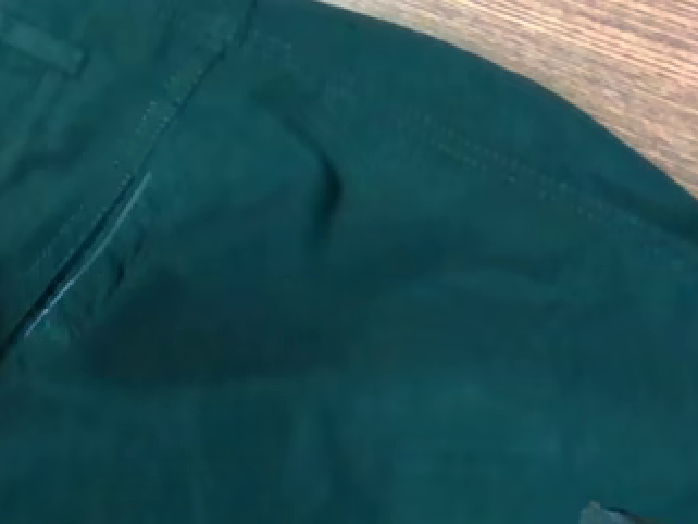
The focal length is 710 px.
| 3D dist the spot at pixel (x=155, y=296) to the spot at pixel (x=357, y=240) | 7.9 cm. |
| Distance (the spot at pixel (x=666, y=383), the spot at pixel (x=209, y=392)) | 15.0 cm. |
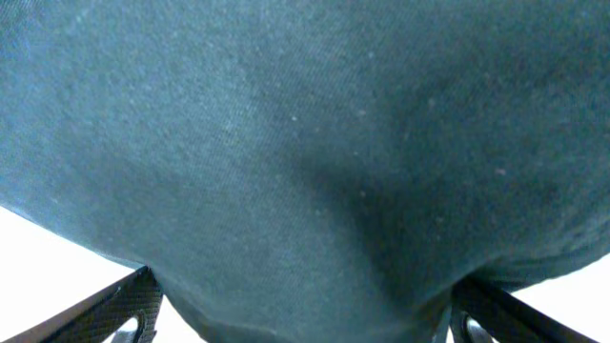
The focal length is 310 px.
| 3D dist the spot at pixel (x=471, y=176) to the spot at pixel (x=398, y=301) | 3.8 cm. |
| Distance (the spot at pixel (x=362, y=233), the spot at pixel (x=441, y=241)) | 2.0 cm. |
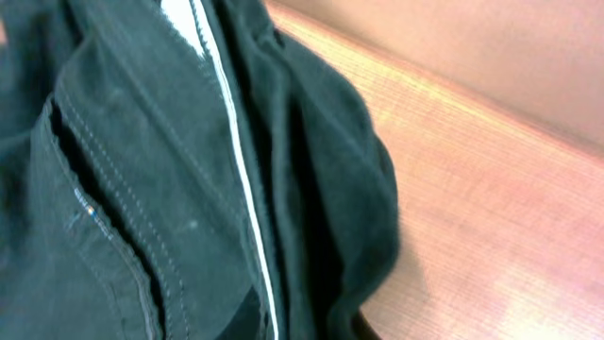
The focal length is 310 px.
| 3D dist the spot at pixel (x=19, y=184) to the spot at pixel (x=480, y=298) | 33.8 cm. |
| Distance (the spot at pixel (x=284, y=78), the spot at pixel (x=199, y=269)) | 15.0 cm. |
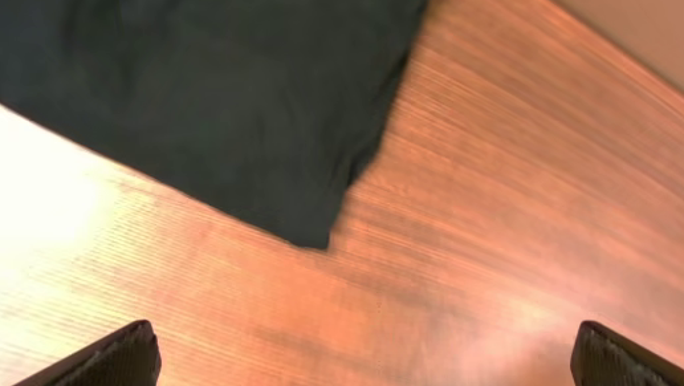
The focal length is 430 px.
| 3D dist the spot at pixel (x=552, y=112) to the spot at pixel (x=516, y=177) | 6.7 cm. |
| Distance (the spot at pixel (x=514, y=16), the spot at pixel (x=253, y=118)) | 23.8 cm. |
